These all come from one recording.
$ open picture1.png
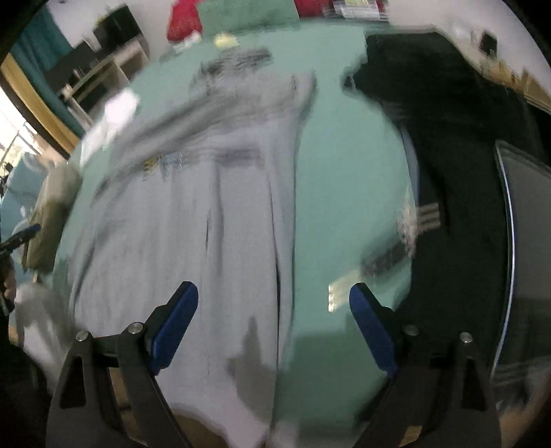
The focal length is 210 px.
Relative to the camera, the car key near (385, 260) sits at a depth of 19.7 cm.
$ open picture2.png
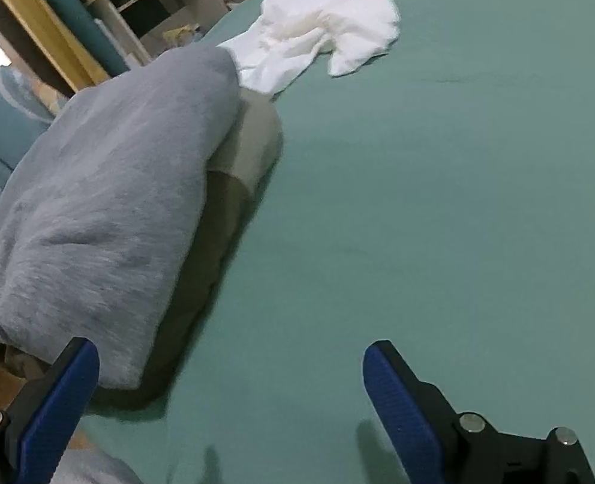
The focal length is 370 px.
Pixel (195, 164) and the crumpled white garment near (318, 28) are 31.7 cm apart.
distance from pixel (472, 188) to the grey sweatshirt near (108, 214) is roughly 24.2 cm
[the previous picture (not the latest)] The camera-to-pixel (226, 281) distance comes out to 20.8 cm.
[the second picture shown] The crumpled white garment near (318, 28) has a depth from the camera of 43.0 cm.
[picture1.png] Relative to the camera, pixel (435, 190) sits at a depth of 18.8 cm.
